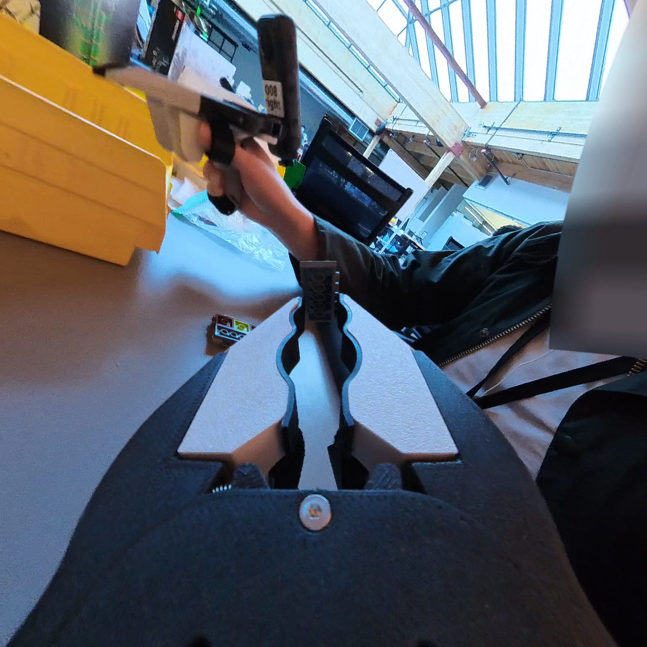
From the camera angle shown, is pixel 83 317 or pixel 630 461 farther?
pixel 630 461

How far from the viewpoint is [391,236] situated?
14.251 feet

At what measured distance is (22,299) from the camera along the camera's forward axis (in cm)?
16.7

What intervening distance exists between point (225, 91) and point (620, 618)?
949 millimetres

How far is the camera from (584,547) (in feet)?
0.764

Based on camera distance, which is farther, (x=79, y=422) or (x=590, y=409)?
(x=590, y=409)

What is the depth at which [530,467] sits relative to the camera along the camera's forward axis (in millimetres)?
282

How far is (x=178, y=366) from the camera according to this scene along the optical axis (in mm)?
195

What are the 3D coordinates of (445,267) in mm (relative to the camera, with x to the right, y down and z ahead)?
(187, -86, 416)

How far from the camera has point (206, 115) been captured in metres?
0.245

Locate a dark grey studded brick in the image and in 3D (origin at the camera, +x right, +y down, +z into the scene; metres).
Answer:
[319, 292], at (-0.002, -0.015, 0.131)

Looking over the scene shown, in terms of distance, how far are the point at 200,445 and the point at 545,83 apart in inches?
274.24

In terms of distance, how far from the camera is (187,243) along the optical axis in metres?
0.335

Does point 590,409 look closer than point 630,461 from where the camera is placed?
No

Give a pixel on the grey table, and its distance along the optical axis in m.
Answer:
(70, 350), 0.161 m

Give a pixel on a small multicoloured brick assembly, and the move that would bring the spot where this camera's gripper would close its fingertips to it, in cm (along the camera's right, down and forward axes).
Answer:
(231, 330), offset (-8.1, 2.0, 8.9)

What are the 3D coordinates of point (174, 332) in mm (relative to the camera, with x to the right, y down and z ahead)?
(-119, 7, 217)

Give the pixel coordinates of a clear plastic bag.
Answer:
(238,234)

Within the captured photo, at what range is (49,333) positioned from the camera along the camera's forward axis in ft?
0.529

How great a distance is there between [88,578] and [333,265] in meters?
0.113

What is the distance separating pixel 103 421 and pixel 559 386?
0.391 metres

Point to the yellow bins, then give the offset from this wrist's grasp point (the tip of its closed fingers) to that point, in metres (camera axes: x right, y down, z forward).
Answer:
(70,175), offset (-0.169, -0.085, 0.029)
